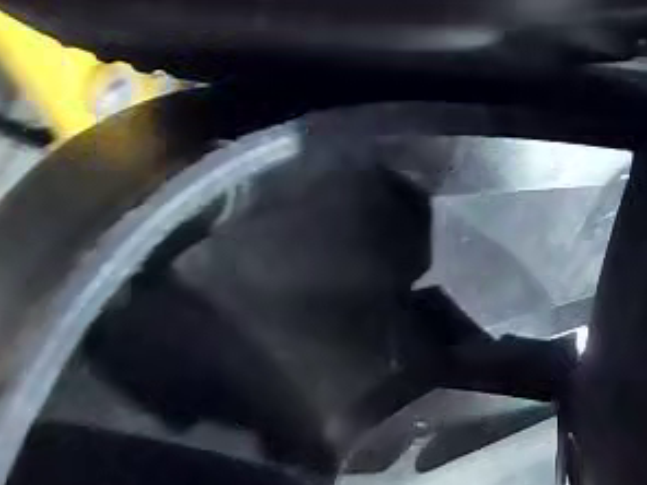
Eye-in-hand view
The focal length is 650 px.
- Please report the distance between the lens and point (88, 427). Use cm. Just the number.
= 11
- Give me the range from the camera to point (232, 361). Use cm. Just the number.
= 12
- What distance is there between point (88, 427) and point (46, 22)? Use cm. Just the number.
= 6
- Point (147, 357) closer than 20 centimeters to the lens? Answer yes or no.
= yes
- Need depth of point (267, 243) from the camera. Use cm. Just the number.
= 12
